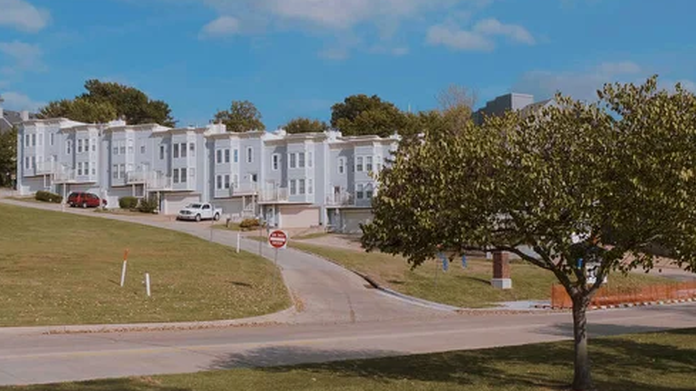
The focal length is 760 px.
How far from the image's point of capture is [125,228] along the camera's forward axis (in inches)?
2002

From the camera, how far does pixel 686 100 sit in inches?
471

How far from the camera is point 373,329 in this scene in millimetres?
24456

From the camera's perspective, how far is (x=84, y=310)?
23.6 m

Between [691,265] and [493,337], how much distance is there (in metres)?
10.4

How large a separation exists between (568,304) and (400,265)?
10855 mm

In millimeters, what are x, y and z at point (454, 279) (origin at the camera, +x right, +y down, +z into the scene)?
(5775, 4547, 41147)

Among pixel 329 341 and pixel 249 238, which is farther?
pixel 249 238

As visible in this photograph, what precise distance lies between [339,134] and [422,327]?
55.5m

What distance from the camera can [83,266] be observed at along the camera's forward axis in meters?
32.1

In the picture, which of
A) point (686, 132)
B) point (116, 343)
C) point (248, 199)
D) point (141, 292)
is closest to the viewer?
point (686, 132)

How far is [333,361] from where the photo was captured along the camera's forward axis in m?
16.4

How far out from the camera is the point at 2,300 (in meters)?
23.8

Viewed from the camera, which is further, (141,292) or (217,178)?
(217,178)

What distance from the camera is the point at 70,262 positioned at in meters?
32.9

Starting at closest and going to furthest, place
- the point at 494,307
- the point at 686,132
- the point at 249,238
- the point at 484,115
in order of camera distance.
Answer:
the point at 686,132 < the point at 484,115 < the point at 494,307 < the point at 249,238

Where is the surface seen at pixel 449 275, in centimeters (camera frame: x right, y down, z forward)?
(564, 445, 4246)

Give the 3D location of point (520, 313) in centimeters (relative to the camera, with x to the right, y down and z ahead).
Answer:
(740, 508, 3268)

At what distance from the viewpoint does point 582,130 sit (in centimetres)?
1238

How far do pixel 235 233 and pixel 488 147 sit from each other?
46.8 metres

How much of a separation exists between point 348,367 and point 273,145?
63.9 meters

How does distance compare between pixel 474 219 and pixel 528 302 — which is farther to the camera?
pixel 528 302

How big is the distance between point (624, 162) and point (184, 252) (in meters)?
31.4
